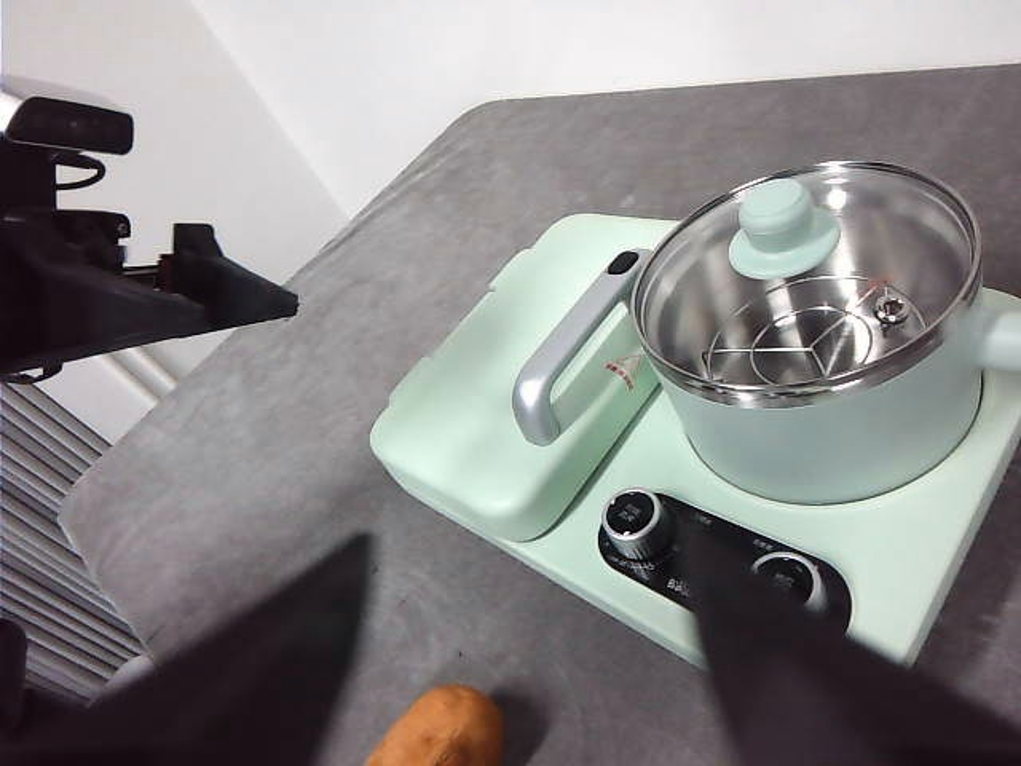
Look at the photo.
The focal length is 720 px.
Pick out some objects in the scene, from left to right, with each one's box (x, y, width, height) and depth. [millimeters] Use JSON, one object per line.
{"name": "mint green electric cooker", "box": [370, 163, 651, 499], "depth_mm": 337}
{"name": "light green cooking pot", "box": [512, 161, 509, 343], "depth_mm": 340}
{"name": "glass pot lid", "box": [633, 161, 347, 246], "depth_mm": 343}

